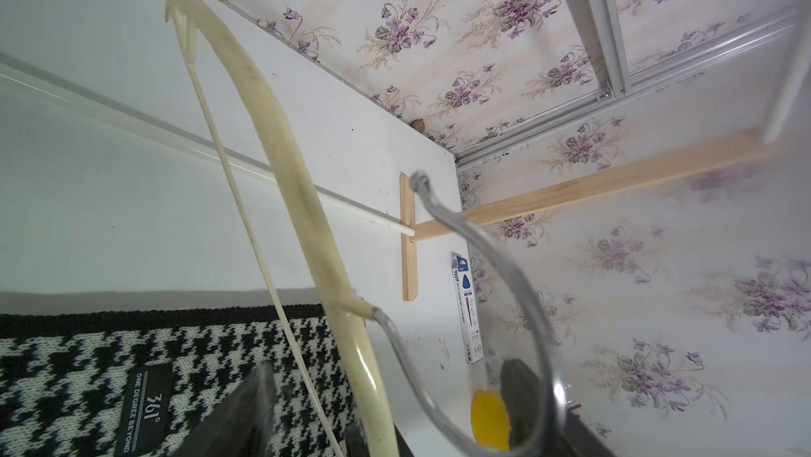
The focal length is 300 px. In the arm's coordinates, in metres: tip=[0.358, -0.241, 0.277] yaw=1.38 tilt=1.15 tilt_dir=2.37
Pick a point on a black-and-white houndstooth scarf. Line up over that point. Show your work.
Black-and-white houndstooth scarf: pixel (51, 367)
Where the gripper would land: (345, 371)
Error right in the picture ≈ -0.057 m
Error up in the picture ≈ -0.005 m
Picture right, in the arm's axes = (cos(yaw), sin(yaw)) = (cos(1.38), sin(1.38)) = (0.190, 0.982)
Picture up, in the arm's axes = (-sin(yaw), cos(yaw)) = (-0.982, 0.190)
Move = error right × picture right + error up × picture up = -0.057 × (0.190, 0.982) + (-0.005) × (-0.982, 0.190) = (-0.006, -0.057) m
Target = tip + move = (0.358, -0.241) + (-0.006, -0.057) = (0.352, -0.298) m
Length of the move = √((-0.006)² + (-0.057)²) = 0.057 m
Lined up before the move (within 0.02 m)? 0.057 ≥ 0.02, so no
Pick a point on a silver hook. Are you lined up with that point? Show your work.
Silver hook: pixel (524, 456)
Where the gripper would land: (345, 371)
Error right in the picture ≈ 0.013 m
Error up in the picture ≈ -0.017 m
Picture right, in the arm's axes = (cos(yaw), sin(yaw)) = (cos(1.38), sin(1.38)) = (0.190, 0.982)
Picture up, in the arm's axes = (-sin(yaw), cos(yaw)) = (-0.982, 0.190)
Move = error right × picture right + error up × picture up = 0.013 × (0.190, 0.982) + (-0.017) × (-0.982, 0.190) = (0.019, 0.010) m
Target = tip + move = (0.358, -0.241) + (0.019, 0.010) = (0.377, -0.231) m
Length of the move = √(0.019² + 0.010²) = 0.021 m
Lined up (within 0.02 m)? 0.021 ≥ 0.02, so no
